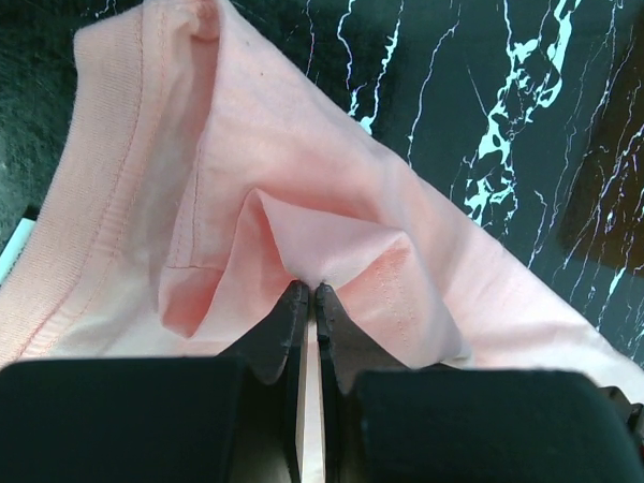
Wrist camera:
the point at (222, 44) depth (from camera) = 0.14 m.
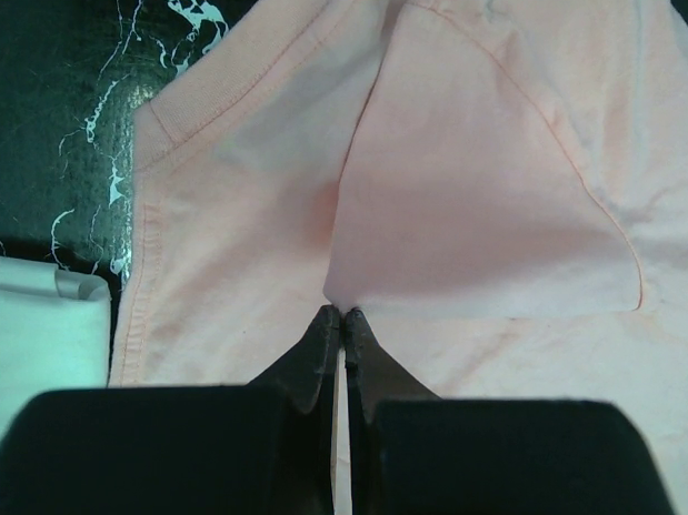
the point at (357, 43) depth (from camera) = 0.18 m.
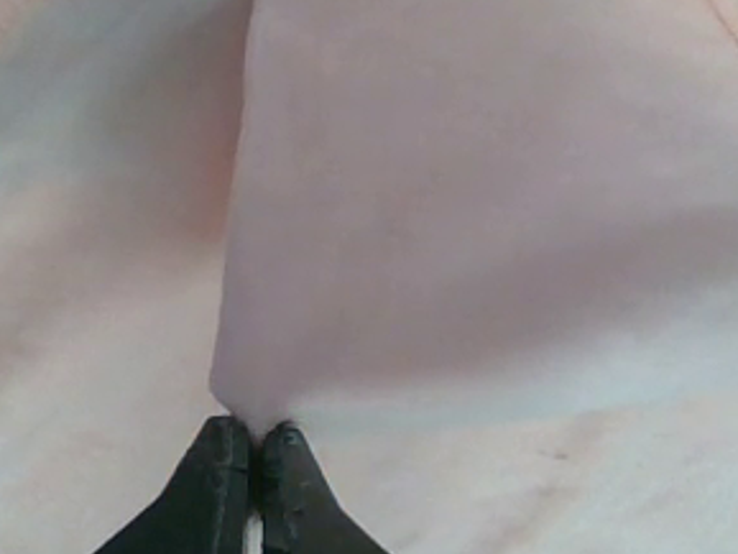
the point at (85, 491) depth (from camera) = 0.24 m.
